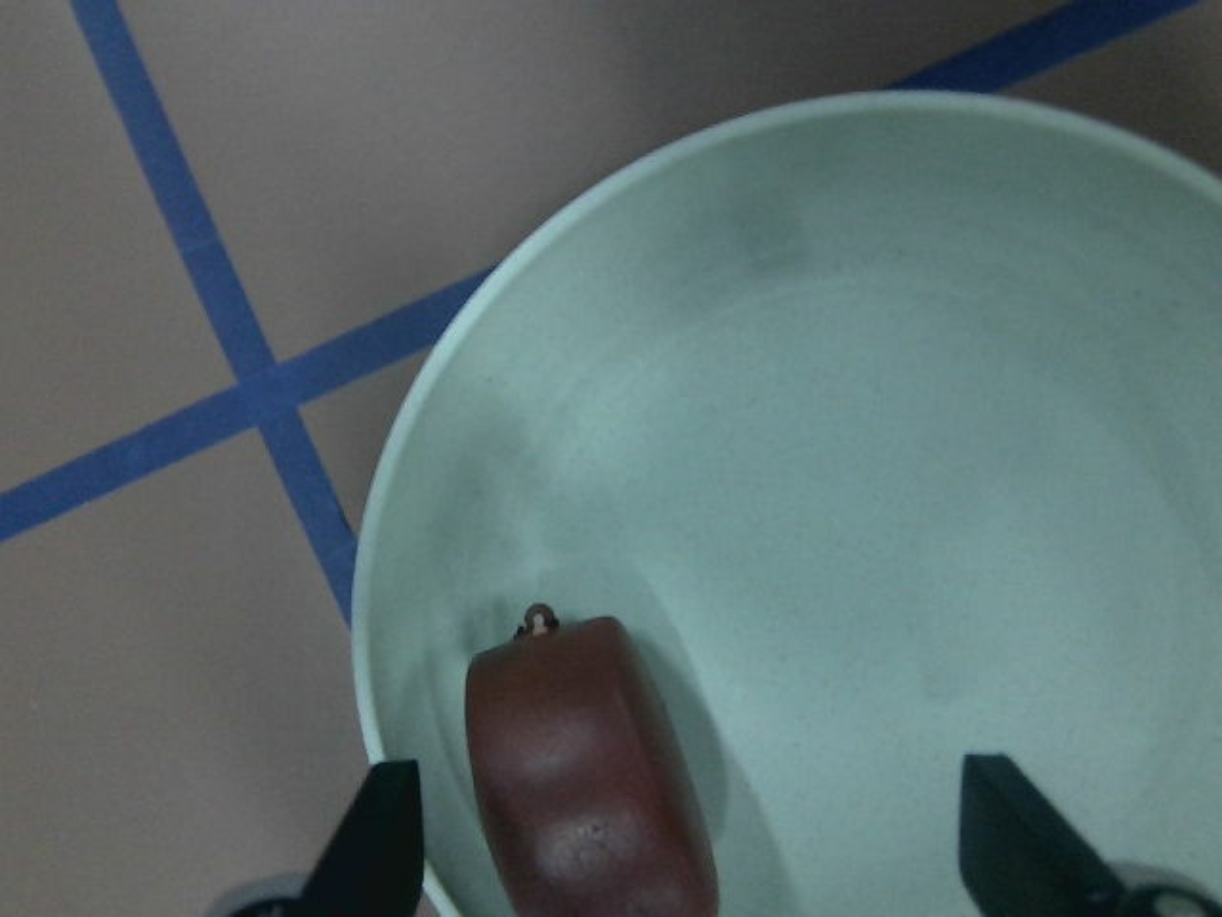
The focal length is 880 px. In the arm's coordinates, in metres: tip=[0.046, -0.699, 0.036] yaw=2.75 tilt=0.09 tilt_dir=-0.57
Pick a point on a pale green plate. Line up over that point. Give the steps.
Pale green plate: at (842, 402)
Spot straight below the gripper: (684, 778)
Error right in the image ≈ 0.032 m
Error up in the image ≈ 0.067 m
Image right, in the arm's axes = (cos(yaw), sin(yaw)) = (cos(2.75), sin(2.75)) = (-0.924, 0.382)
Image up, in the arm's axes = (-sin(yaw), cos(yaw)) = (-0.382, -0.924)
Move = error right × image right + error up × image up = 0.032 × (-0.924, 0.382) + 0.067 × (-0.382, -0.924) = (-0.055, -0.050) m
New position = tip + move = (0.046, -0.699) + (-0.055, -0.050) = (-0.009, -0.749) m
Distance to move = √((-0.055)² + (-0.050)²) = 0.074 m
Lined up to begin with (within 0.02 m)? 0.074 ≥ 0.02, so no
